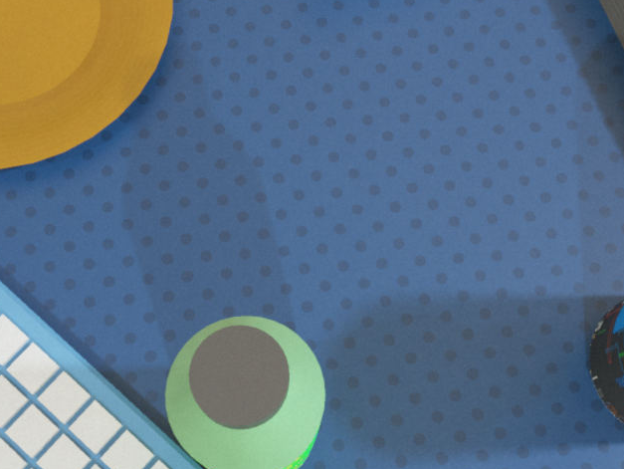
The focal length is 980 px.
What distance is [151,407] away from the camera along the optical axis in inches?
17.16

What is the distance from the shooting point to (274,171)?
0.469m

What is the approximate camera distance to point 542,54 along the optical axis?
1.610ft

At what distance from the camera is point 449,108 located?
0.481 metres

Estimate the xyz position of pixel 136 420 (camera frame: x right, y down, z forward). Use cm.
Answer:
(-7.6, 8.0, 42.0)

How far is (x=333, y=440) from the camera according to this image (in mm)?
434

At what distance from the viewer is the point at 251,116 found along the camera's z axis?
477 mm

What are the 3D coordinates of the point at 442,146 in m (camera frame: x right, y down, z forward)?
(0.063, -0.043, 0.475)

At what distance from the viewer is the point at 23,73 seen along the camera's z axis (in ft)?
1.563

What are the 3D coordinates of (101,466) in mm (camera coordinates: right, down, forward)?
(-90, 99, 414)

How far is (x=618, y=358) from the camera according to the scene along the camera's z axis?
40.4 centimetres

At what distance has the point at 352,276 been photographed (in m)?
0.455
